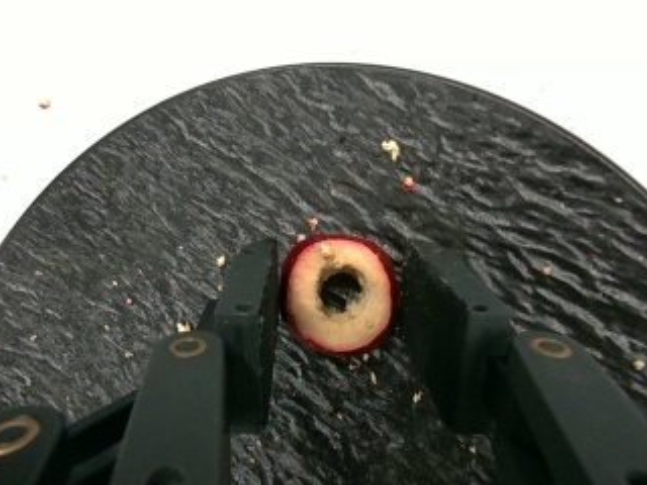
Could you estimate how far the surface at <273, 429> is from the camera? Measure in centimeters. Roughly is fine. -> roughly 12 centimeters
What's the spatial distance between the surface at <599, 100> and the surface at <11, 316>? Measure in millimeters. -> roughly 183 millimeters
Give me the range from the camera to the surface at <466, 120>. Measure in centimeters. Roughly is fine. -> roughly 11 centimeters
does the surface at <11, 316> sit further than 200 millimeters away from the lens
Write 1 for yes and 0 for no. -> 0
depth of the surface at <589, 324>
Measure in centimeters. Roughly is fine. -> roughly 10 centimeters
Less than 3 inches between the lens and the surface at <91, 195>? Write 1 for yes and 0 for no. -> 0
